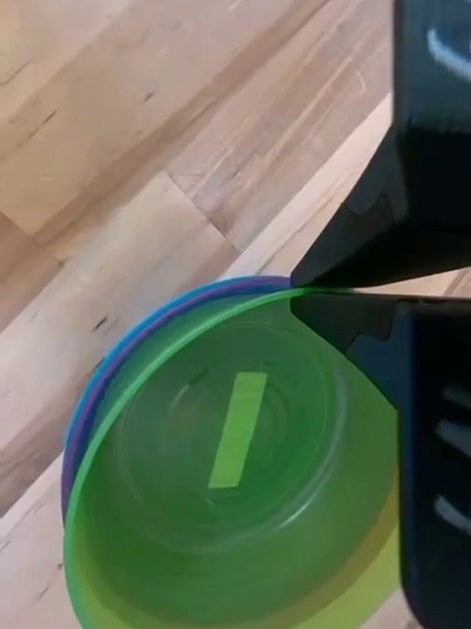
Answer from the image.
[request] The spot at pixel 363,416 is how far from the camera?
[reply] ~143 mm
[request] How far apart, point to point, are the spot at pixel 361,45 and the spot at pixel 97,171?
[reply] ~125 mm
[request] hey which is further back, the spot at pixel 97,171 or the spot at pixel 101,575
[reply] The spot at pixel 97,171
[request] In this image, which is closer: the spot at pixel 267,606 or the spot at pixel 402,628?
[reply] The spot at pixel 267,606
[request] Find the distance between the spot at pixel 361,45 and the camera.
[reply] ~183 mm
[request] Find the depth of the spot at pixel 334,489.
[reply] ~145 mm
